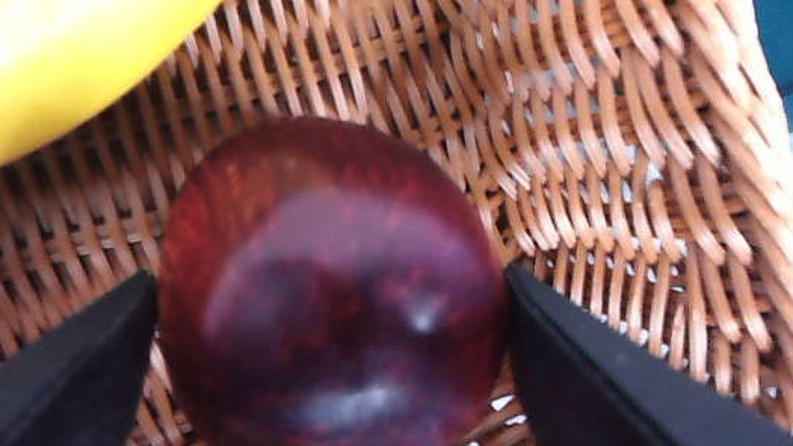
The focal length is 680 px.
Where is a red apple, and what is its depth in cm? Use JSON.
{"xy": [334, 303], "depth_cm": 9.7}
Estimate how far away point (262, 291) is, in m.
0.10
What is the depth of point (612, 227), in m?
0.14
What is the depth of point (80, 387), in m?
0.09
